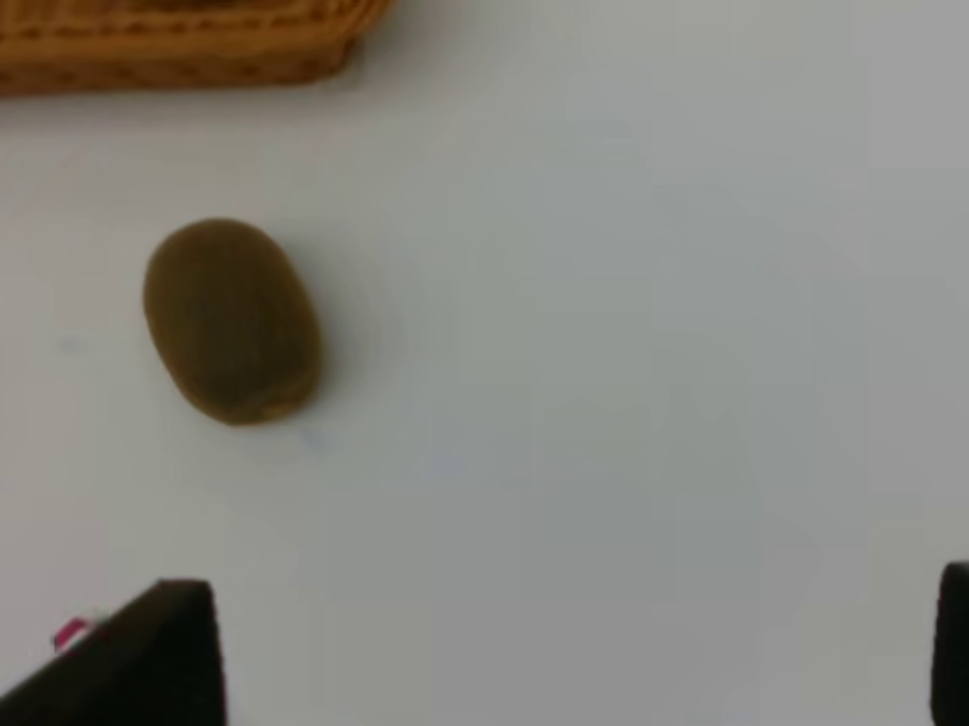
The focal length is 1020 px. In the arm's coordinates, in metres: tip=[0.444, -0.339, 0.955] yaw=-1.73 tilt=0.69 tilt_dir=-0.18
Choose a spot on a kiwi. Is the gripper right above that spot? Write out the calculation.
Kiwi: at (231, 318)
Where the gripper would land: (540, 660)
Offset right in the image ≈ -0.103 m
Offset up in the image ≈ 0.111 m
Image right, in the arm's axes = (cos(yaw), sin(yaw)) = (cos(-1.73), sin(-1.73)) = (-0.159, -0.987)
Image up, in the arm's axes = (-sin(yaw), cos(yaw)) = (0.987, -0.159)
Move = offset right × image right + offset up × image up = -0.103 × (-0.159, -0.987) + 0.111 × (0.987, -0.159) = (0.126, 0.084) m
Target = tip + move = (0.444, -0.339) + (0.126, 0.084) = (0.570, -0.255) m
Length of the move = √(0.126² + 0.084²) = 0.151 m
Lined up (within 0.02 m)? 0.151 ≥ 0.02, so no
